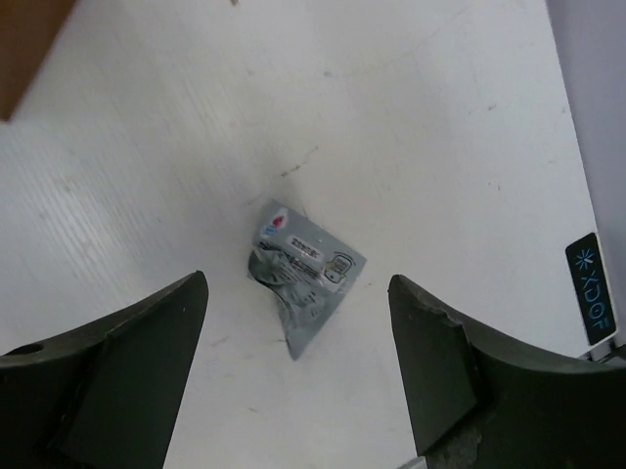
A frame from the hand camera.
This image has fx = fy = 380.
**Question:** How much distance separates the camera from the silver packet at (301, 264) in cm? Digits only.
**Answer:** 27.8

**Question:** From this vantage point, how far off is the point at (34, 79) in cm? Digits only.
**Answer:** 22.2

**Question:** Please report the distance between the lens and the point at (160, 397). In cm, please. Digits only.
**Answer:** 10.6

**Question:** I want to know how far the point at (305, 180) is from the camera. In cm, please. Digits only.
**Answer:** 27.1

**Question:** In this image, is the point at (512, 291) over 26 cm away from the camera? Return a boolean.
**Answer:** true

